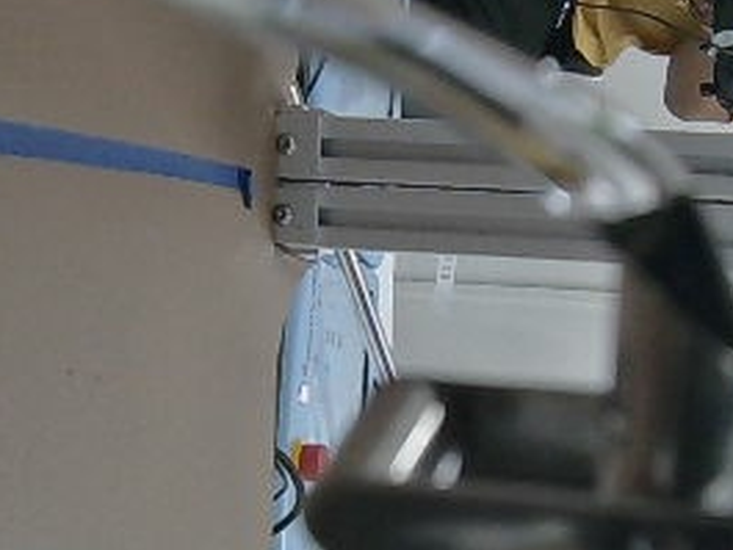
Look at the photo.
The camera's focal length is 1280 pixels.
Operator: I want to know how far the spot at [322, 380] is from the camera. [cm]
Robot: roughly 99.1 cm
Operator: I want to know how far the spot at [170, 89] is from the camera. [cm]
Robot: roughly 51.7 cm
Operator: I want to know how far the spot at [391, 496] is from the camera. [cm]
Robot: roughly 14.5 cm
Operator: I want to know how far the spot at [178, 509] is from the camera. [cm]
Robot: roughly 53.6 cm
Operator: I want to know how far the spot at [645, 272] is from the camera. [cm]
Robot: roughly 13.8 cm
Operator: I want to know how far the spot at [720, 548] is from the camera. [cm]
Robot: roughly 14.0 cm
